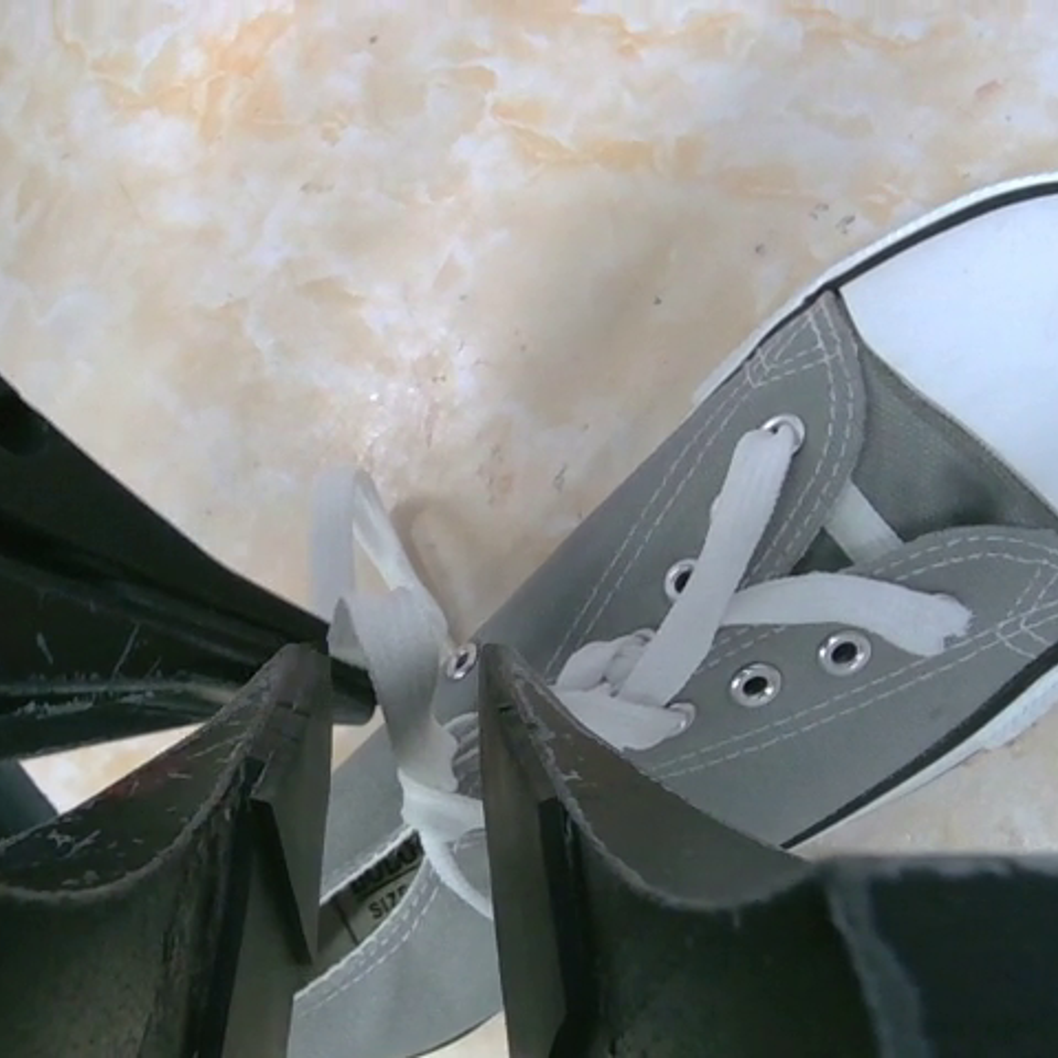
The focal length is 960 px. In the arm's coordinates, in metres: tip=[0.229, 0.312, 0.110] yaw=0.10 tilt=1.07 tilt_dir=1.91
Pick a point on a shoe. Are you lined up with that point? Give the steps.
Shoe: pixel (880, 552)
Where the gripper would land if lowered straight down: (432, 667)
Error right in the picture ≈ 0.071 m
Error up in the picture ≈ 0.021 m
Picture right, in the arm's axes = (cos(yaw), sin(yaw)) = (cos(0.10), sin(0.10)) = (0.995, 0.100)
Picture up, in the arm's axes = (-sin(yaw), cos(yaw)) = (-0.100, 0.995)
Move = error right * picture right + error up * picture up = 0.071 * (0.995, 0.100) + 0.021 * (-0.100, 0.995) = (0.069, 0.028) m
Goal = tip + move = (0.229, 0.312) + (0.069, 0.028) = (0.298, 0.340) m
Length of the move = sqrt(0.069^2 + 0.028^2) = 0.074 m
Lined up (within 0.02 m)? 0.074 >= 0.02, so no
